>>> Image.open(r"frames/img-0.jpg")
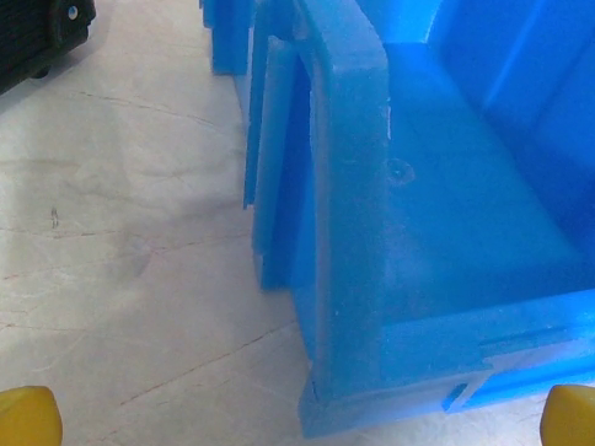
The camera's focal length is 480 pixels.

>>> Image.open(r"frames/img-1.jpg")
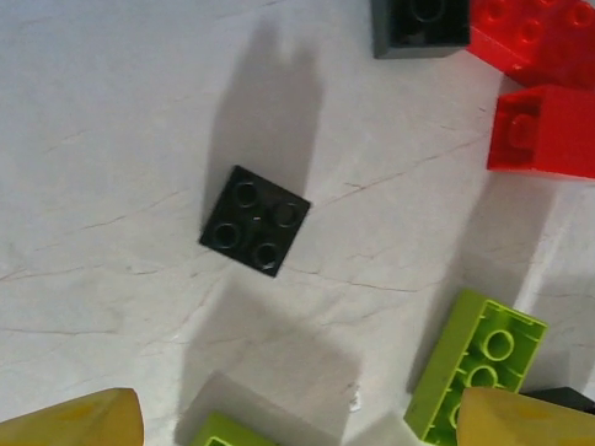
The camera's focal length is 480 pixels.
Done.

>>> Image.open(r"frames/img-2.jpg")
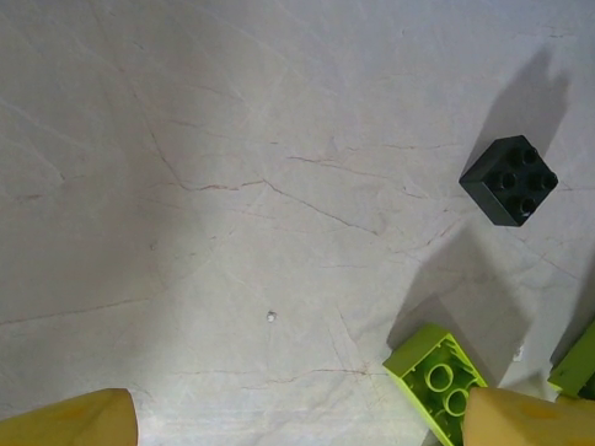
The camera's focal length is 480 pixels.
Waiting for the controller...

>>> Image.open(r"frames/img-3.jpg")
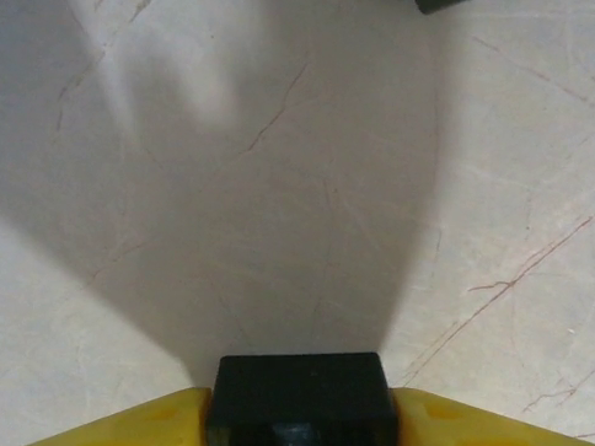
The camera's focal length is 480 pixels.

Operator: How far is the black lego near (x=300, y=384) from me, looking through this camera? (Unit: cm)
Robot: 8.6
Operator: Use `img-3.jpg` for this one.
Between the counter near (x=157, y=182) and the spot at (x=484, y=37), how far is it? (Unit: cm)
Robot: 5.9
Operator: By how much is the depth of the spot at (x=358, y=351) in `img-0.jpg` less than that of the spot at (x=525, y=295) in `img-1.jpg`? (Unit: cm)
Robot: 12.6
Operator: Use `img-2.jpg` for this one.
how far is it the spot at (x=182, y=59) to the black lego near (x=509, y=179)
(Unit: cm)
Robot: 15.6
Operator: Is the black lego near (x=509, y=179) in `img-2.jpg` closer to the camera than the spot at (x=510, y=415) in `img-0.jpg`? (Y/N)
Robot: N.
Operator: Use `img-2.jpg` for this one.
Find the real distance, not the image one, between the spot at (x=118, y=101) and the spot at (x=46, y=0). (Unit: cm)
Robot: 4.6
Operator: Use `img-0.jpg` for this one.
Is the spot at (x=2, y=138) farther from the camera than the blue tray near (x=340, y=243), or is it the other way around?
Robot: spot at (x=2, y=138)
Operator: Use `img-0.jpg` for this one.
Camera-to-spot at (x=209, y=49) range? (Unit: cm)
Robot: 27.7
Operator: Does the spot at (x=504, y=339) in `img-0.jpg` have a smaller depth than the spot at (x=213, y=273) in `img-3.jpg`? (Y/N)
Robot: N.
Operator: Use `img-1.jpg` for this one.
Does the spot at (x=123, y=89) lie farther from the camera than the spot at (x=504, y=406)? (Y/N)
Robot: Y.
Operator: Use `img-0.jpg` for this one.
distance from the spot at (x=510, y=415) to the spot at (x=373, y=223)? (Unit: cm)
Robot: 12.0
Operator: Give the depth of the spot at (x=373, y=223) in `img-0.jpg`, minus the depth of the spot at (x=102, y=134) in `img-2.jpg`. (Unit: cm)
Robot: -11.9
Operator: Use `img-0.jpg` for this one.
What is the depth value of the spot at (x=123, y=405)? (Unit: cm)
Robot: 14.6
